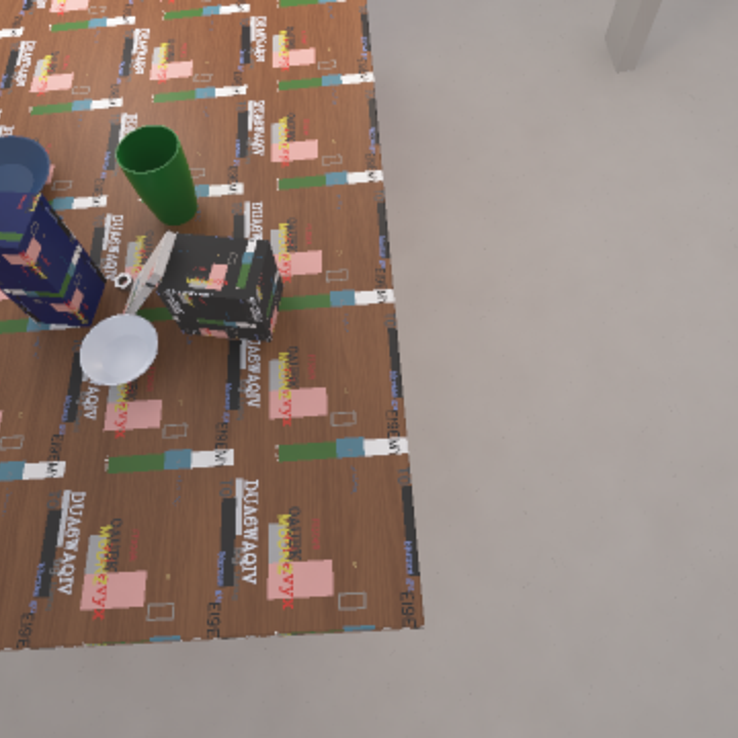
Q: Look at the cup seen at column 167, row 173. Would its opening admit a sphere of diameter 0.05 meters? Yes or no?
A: yes
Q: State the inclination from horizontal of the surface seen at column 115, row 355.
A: 1 degree
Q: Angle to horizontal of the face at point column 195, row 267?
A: 0 degrees
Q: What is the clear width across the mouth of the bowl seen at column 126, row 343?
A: 0.08 meters
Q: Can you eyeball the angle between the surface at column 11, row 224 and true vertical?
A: 90 degrees
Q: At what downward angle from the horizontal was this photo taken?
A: 64 degrees
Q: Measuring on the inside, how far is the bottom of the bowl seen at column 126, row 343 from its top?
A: 0.02 meters
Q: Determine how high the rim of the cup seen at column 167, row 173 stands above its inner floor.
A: 0.10 meters
